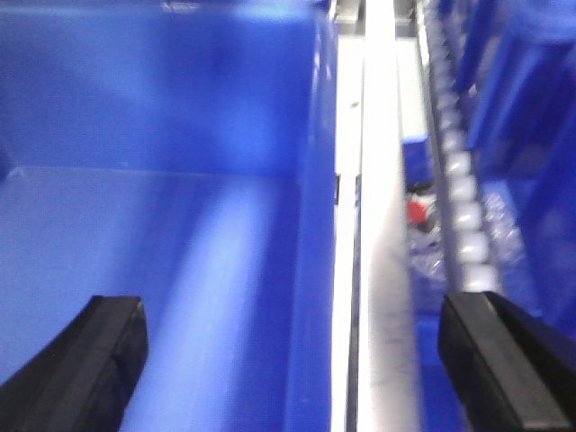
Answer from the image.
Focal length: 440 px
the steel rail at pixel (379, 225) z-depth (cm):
39.7
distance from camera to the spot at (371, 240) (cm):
38.5
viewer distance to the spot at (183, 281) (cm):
36.3
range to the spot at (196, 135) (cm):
40.3
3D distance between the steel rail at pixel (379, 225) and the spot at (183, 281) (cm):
17.5
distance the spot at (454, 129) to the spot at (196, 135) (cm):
27.2
